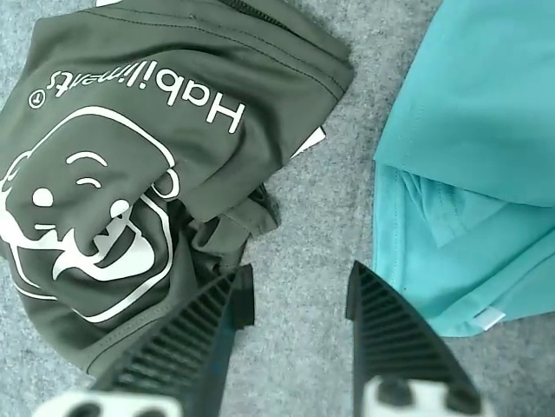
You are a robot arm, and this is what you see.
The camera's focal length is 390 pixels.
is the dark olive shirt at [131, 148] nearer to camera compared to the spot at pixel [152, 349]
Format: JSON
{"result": false}

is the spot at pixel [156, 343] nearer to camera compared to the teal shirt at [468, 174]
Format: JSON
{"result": true}

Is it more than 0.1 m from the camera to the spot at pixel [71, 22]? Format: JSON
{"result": true}

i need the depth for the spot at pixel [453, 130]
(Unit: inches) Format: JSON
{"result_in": 9.1}

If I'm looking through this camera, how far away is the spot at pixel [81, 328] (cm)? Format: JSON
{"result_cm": 23.0}

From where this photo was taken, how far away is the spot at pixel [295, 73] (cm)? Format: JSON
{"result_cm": 22.7}

